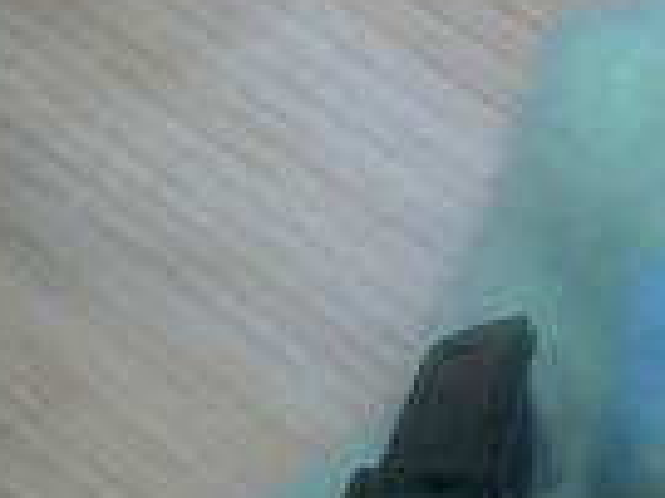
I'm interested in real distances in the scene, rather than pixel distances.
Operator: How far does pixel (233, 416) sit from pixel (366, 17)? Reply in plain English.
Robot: In the real scene, pixel (366, 17) and pixel (233, 416) are separated by 82 mm, point to point.
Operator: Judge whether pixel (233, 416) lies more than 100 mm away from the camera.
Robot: Yes.
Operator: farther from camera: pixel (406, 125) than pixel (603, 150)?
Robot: Yes.
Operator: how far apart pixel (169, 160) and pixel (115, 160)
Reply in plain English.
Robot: The actual distance between pixel (169, 160) and pixel (115, 160) is close to 9 mm.
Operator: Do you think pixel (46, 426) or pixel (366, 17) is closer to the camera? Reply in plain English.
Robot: When pixel (46, 426) and pixel (366, 17) are compared by distance to the camera, the closer is pixel (46, 426).
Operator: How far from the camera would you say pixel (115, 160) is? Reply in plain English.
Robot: The range from the camera to pixel (115, 160) is 198 mm.
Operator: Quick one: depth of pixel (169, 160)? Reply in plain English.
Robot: Pixel (169, 160) has a depth from the camera of 196 mm.
